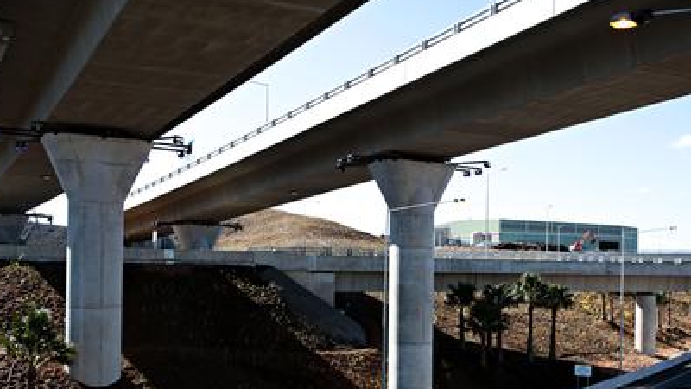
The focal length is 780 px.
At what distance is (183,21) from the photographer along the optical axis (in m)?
18.4

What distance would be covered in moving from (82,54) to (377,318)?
3749 centimetres

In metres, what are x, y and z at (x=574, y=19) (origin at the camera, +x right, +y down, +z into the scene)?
(6.12, -4.66, 20.55)

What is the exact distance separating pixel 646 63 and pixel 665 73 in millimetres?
1174

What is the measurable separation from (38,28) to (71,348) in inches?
499

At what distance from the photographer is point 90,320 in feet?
107

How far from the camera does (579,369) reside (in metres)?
46.7

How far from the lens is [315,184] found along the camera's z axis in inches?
1857

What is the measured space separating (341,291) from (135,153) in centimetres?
2547

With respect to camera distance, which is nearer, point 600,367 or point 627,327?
point 600,367

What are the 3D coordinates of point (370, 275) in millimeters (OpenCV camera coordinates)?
(1829, 5825, 55663)

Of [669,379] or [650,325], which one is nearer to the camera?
[669,379]

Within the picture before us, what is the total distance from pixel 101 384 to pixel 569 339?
43.1 m

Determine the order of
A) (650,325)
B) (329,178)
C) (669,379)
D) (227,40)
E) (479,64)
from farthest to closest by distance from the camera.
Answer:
(650,325)
(669,379)
(329,178)
(479,64)
(227,40)

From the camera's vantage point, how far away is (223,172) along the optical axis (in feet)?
171

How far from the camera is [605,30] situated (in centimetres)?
2089

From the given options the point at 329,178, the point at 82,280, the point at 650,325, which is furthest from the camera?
the point at 650,325

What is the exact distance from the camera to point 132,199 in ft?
246

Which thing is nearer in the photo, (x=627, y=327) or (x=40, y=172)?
(x=40, y=172)

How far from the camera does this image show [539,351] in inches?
2279

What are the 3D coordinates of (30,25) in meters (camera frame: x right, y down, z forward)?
(-8.91, -4.80, 22.89)

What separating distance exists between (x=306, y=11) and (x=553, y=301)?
4115 centimetres

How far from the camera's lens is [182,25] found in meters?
18.7
